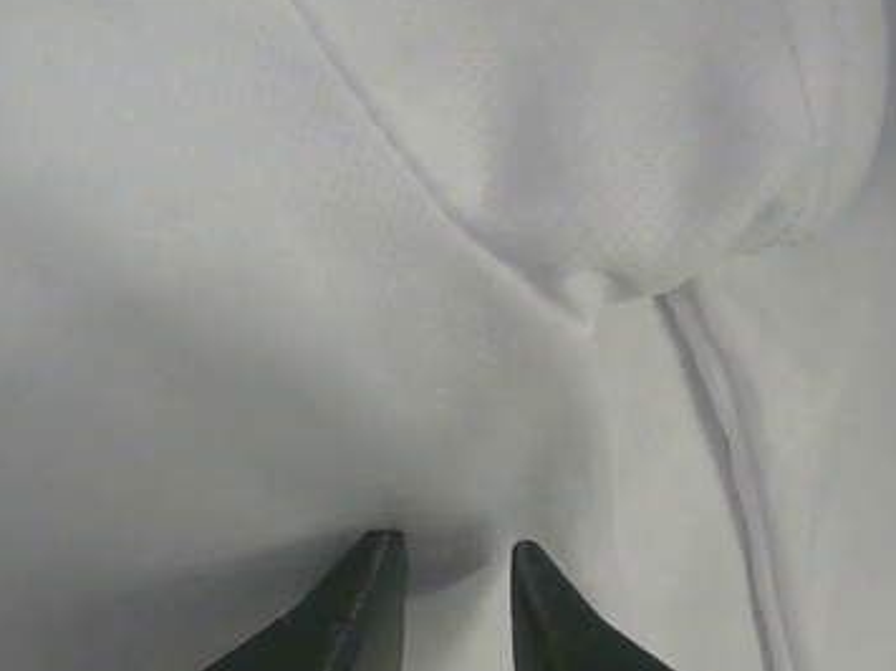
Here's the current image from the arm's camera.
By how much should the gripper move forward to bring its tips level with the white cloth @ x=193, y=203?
1.5 cm
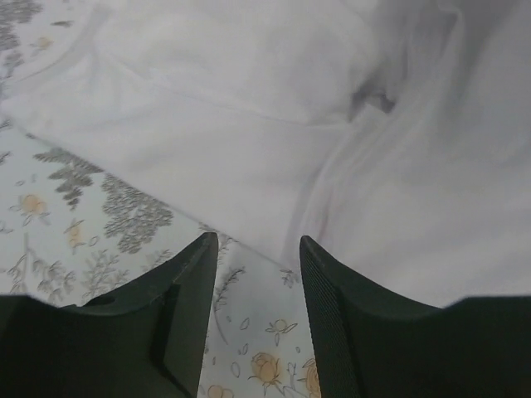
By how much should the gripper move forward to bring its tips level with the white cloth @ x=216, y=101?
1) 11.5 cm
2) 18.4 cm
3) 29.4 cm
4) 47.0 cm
1) 11.5 cm
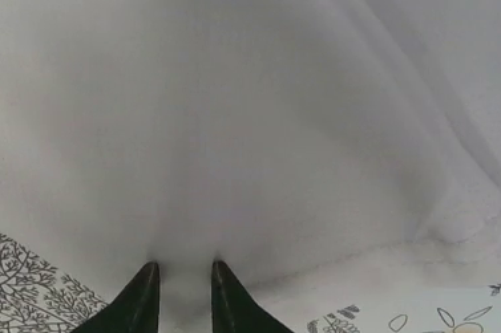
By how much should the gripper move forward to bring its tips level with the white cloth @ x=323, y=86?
0.8 cm
